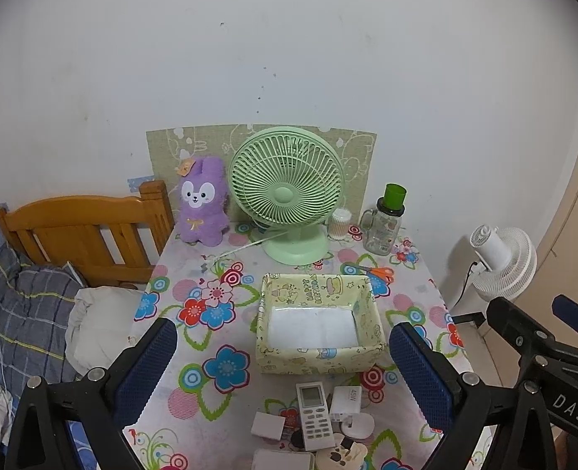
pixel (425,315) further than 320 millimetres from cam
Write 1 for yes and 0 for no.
1
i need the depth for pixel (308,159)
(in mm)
Maybe 411 millimetres.
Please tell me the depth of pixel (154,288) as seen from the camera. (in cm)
That's 52.1 centimetres.
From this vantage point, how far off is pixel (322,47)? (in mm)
Around 460 millimetres.
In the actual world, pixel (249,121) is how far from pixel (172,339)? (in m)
They're about 0.567 metres apart.
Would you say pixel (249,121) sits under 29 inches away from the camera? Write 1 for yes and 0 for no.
1
